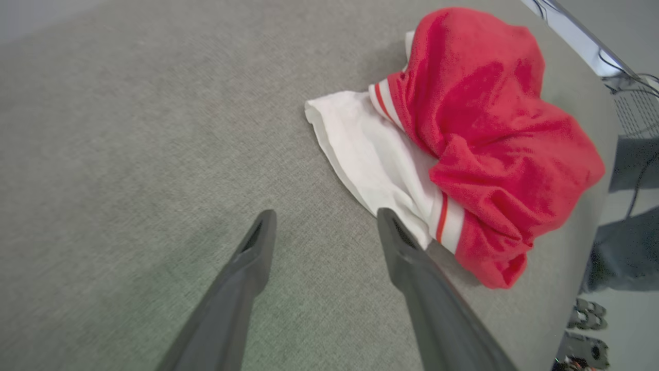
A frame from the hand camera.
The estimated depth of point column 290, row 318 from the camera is 0.142 metres.
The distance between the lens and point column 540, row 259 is 0.217 metres.
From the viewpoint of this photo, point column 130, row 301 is 0.126 metres away.
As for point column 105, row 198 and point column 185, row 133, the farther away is point column 185, row 133.
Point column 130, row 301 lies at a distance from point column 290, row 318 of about 0.083 metres.
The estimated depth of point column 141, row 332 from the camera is 0.123 metres.
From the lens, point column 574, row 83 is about 0.327 metres away.
